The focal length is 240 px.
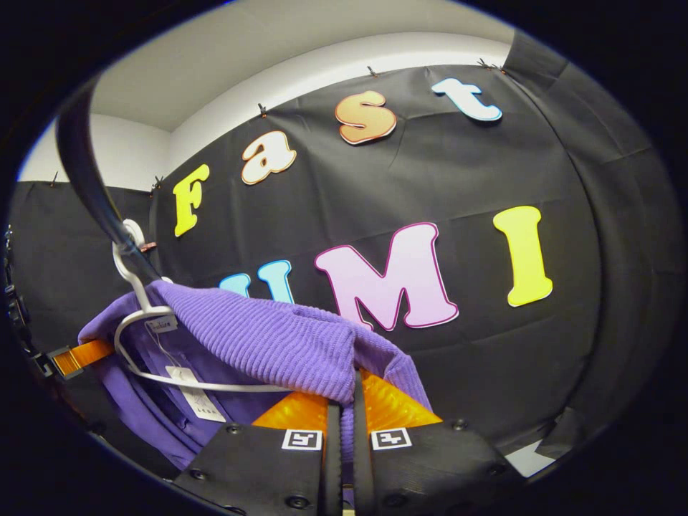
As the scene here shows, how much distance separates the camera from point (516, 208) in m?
0.486

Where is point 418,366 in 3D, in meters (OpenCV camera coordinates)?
(0.203, 0.334, 0.536)

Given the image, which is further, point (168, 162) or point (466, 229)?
point (168, 162)

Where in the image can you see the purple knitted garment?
(269, 340)

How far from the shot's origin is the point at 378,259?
0.586 meters

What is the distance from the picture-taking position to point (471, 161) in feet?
1.750

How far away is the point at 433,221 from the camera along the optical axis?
0.556 metres

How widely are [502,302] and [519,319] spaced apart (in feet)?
0.282

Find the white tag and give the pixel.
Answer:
(195, 394)

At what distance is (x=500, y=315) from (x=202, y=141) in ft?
6.330

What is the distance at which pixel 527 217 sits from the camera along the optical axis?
1.554 ft

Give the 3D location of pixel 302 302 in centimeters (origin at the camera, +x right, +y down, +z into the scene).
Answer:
(-12.0, 14.6, 63.8)

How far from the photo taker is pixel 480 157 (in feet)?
1.722

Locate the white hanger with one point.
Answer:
(135,314)

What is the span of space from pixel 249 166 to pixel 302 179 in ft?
0.820

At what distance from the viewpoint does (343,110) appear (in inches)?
25.69

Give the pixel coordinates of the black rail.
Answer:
[87, 172]

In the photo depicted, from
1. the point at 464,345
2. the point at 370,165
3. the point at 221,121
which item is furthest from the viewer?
the point at 221,121

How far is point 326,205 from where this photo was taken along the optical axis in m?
0.638

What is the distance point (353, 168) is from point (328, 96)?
42.1 cm
